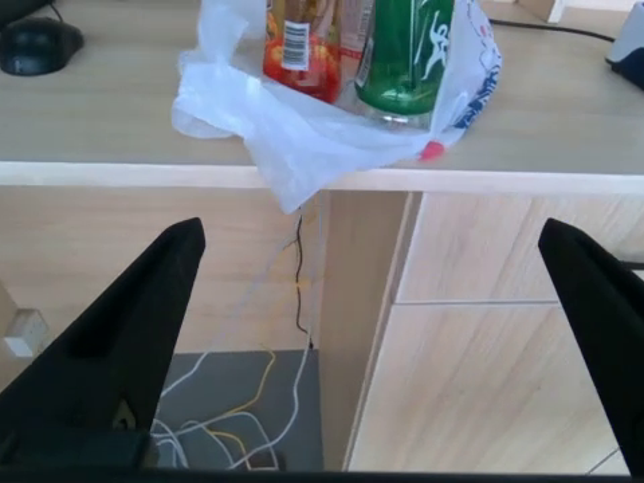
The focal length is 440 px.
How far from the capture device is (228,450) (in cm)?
103.9

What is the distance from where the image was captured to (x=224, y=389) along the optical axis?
1.136 metres

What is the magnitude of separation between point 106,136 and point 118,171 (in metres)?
0.041

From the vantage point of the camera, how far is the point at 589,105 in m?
0.414

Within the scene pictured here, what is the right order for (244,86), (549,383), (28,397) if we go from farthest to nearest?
(549,383) → (244,86) → (28,397)

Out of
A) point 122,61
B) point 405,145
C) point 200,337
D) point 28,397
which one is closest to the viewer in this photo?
point 28,397

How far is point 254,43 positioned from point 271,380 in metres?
0.960

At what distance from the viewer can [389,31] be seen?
305 millimetres

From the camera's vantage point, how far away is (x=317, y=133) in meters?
0.261

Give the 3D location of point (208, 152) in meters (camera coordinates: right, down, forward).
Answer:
(-0.076, -0.061, 0.311)

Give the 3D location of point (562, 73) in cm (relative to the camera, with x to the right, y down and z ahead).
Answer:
(26.5, -18.4, 47.2)

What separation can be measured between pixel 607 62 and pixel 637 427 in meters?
0.547

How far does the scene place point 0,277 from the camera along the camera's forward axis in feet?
3.219

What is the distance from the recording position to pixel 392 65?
1.035 ft

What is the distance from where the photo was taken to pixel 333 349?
82.6 centimetres

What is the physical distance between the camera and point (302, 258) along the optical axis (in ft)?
3.164

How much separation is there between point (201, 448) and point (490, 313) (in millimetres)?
861

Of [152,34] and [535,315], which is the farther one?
[152,34]

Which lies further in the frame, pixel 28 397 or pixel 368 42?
pixel 368 42

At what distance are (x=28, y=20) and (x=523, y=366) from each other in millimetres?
608

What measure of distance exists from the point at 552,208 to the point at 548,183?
0.031m

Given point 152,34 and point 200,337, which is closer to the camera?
point 152,34

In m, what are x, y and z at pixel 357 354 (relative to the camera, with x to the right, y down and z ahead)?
(0.049, 0.147, 0.561)
